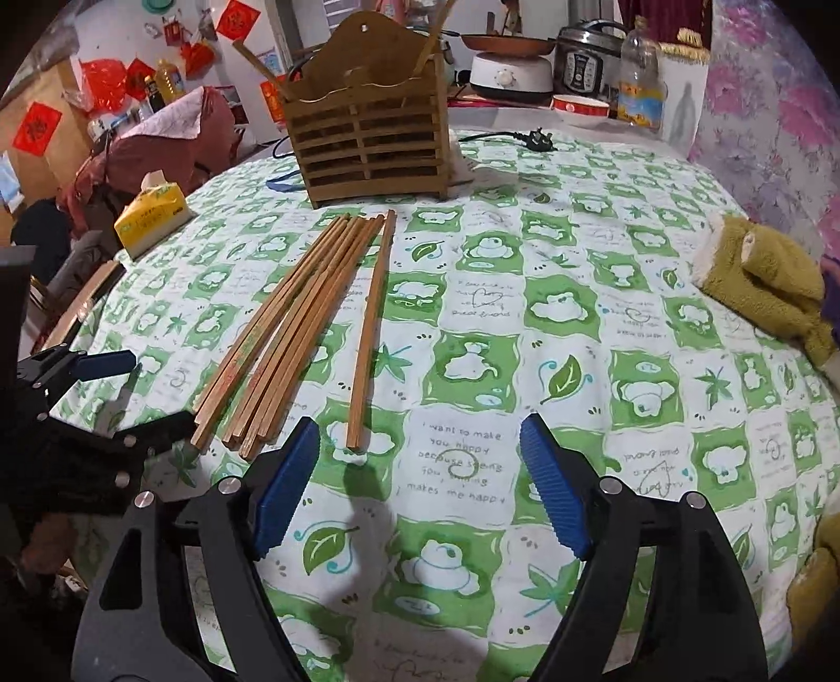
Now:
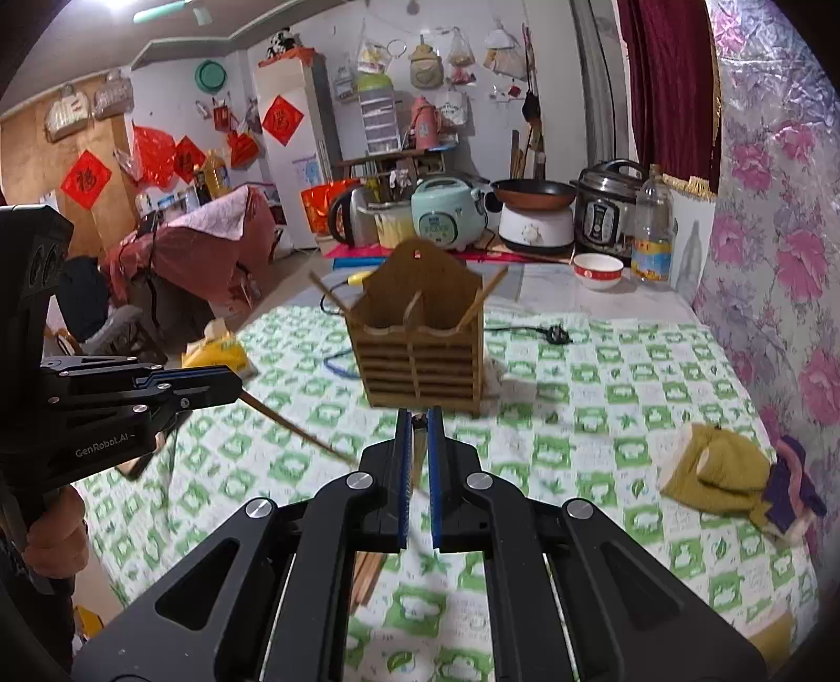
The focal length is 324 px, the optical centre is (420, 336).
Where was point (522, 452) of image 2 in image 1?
[507, 225]
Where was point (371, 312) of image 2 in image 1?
[310, 92]
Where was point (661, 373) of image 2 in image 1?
[665, 187]
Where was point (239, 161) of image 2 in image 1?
[194, 70]
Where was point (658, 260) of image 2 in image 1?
[647, 106]
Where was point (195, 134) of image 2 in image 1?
[146, 54]
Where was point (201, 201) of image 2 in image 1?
[154, 109]
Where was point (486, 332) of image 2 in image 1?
[453, 135]
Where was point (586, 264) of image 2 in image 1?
[568, 99]
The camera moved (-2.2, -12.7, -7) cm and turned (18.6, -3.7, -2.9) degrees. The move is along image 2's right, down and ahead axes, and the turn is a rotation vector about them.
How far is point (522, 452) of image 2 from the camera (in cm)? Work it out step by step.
In image 1: (507, 225)
Lens distortion: too large to triangulate
Depth by eye ~ 31.4 cm
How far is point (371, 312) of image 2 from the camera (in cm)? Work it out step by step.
In image 1: (310, 92)
Lens distortion: too large to triangulate
Depth by eye ~ 38.5 cm
